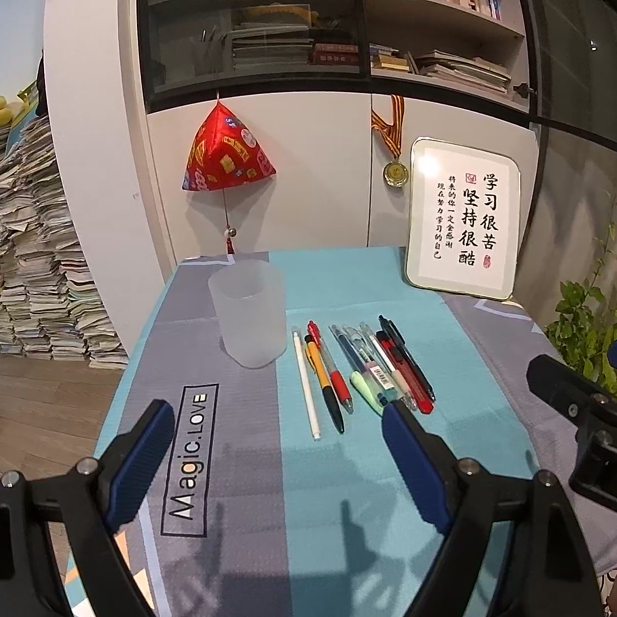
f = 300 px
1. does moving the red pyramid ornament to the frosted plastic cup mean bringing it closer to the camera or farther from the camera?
Closer
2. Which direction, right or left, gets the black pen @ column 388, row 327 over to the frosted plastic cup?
Left
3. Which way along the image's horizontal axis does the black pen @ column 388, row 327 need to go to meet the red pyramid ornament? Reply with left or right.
Left
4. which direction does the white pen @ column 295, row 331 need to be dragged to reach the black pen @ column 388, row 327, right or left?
Right
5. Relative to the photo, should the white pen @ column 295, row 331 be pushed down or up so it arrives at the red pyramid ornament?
Up
